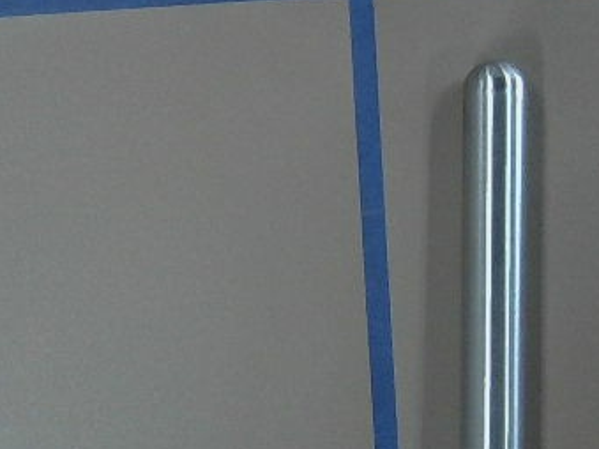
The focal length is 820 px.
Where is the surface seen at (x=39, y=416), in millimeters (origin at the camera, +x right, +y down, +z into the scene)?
(-109, 80, 347)

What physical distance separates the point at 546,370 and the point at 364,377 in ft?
0.248

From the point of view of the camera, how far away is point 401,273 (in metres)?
0.341

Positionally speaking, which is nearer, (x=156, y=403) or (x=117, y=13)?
(x=117, y=13)

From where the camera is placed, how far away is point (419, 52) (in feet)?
1.082

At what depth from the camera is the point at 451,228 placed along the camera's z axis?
0.339 metres

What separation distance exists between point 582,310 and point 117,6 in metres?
0.227

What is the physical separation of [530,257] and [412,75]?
0.089 metres

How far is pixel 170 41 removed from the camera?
32.8 cm

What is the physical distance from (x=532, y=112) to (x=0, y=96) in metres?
0.216

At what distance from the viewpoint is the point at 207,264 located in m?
0.339

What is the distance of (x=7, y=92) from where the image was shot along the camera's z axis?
329mm

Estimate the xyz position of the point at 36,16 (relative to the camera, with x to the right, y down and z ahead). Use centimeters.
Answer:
(-10.6, -8.4, 32.5)

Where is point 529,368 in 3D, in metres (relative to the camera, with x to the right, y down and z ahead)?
(0.095, 0.059, 0.347)

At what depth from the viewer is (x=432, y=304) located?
1.125 feet

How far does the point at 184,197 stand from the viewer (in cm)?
33.6

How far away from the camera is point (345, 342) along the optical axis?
1.130ft

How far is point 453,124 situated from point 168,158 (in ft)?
0.382

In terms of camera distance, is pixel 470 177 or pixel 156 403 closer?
pixel 470 177

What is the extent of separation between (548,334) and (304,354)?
101 mm
